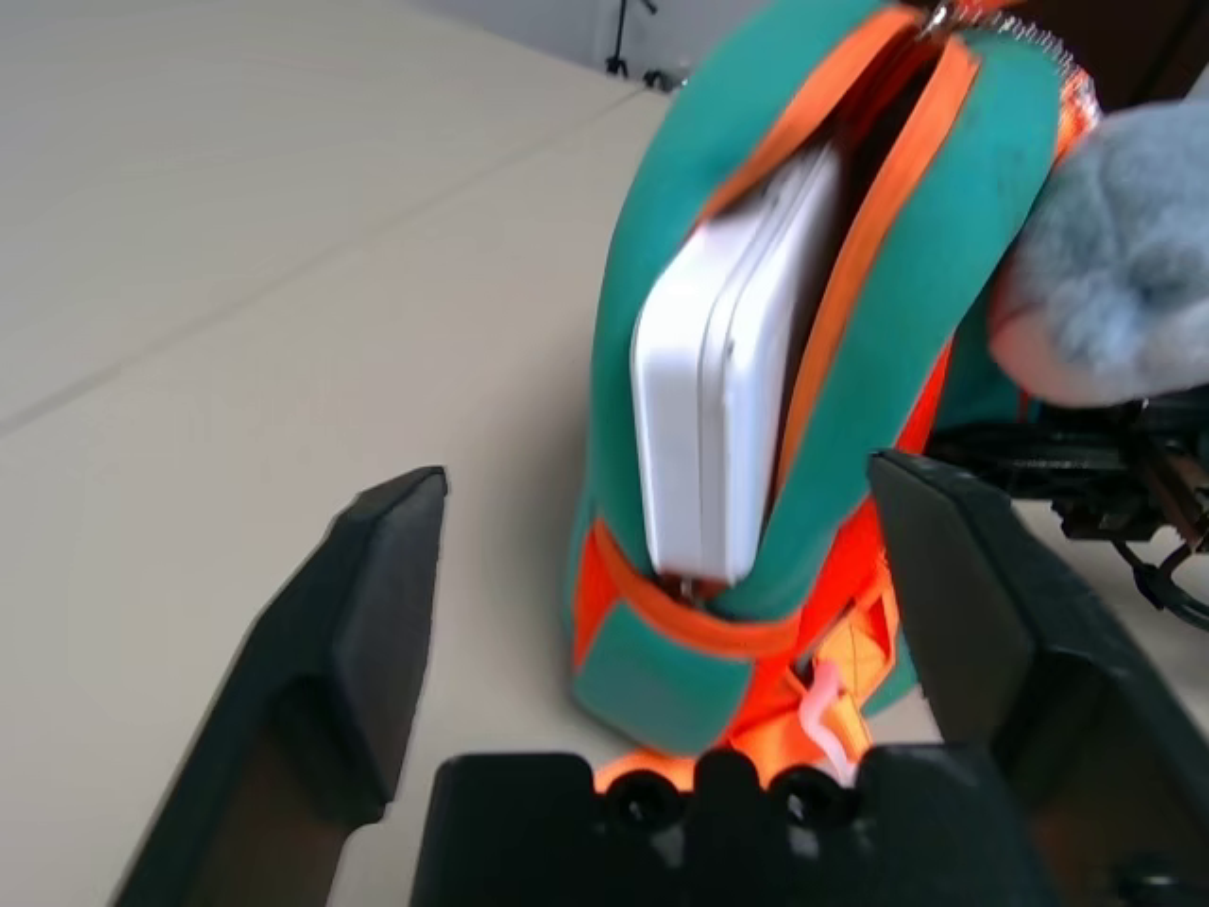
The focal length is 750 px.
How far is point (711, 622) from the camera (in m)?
0.231
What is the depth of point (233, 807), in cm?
6.6
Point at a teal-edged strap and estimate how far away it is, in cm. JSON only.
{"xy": [951, 235], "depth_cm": 17.8}
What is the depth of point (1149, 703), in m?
0.069
